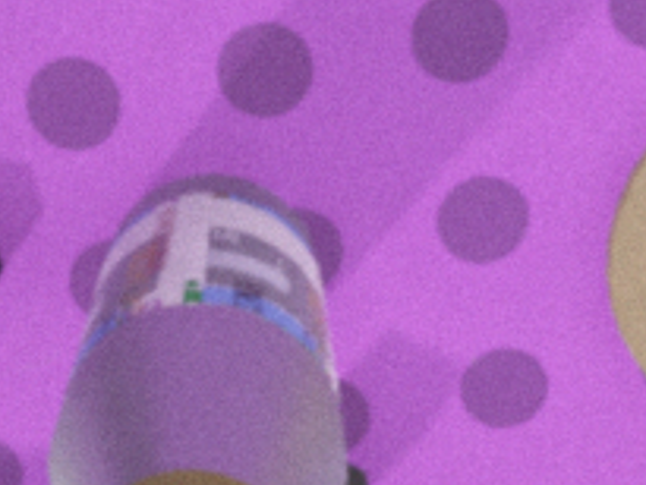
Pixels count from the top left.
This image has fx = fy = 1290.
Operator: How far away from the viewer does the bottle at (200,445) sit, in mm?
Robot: 183 mm.
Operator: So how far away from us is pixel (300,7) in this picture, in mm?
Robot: 273 mm.
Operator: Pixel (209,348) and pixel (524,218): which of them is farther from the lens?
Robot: Pixel (524,218).
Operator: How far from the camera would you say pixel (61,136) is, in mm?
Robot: 279 mm.
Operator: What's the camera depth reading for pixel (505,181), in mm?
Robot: 288 mm.
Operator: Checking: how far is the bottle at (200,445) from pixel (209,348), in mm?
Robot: 19 mm.
